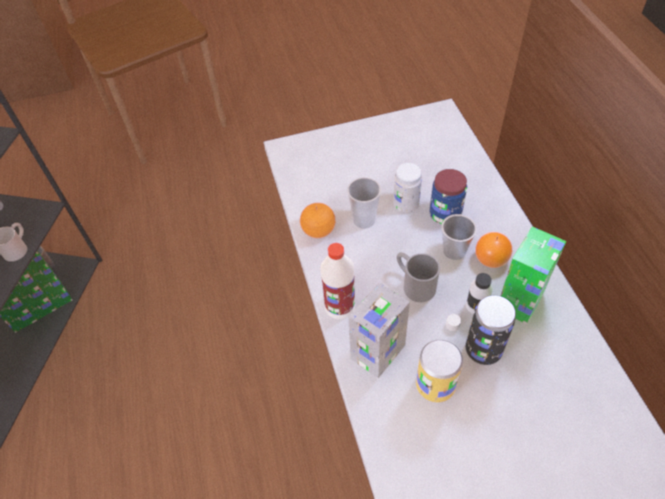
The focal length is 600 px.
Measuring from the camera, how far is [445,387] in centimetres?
104.6

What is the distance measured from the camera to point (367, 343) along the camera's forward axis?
1.06 meters

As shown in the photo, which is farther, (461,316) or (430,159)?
(430,159)

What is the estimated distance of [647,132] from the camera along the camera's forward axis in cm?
116.6

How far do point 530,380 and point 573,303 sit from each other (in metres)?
0.20

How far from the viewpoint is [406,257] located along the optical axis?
3.998ft

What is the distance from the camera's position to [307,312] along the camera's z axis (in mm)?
2056

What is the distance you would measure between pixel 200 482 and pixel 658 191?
1397 mm

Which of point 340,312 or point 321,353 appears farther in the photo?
point 321,353

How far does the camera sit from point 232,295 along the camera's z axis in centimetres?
211.1

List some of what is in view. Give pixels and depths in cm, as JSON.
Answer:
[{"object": "cylinder", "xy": [453, 322], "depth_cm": 117.8}, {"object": "cup", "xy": [364, 209], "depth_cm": 129.2}, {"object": "jar", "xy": [447, 195], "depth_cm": 127.1}, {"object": "bottle", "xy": [337, 283], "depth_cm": 111.4}]

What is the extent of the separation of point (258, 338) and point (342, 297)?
912 millimetres

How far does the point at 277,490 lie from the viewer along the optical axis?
170.9 cm

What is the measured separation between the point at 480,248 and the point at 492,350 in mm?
242

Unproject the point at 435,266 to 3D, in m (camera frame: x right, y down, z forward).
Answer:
(0.208, 0.034, 1.210)

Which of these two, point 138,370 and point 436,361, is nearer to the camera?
point 436,361

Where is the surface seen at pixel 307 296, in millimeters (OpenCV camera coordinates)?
(-88, 163, 2095)

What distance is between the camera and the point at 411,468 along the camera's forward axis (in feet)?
3.40
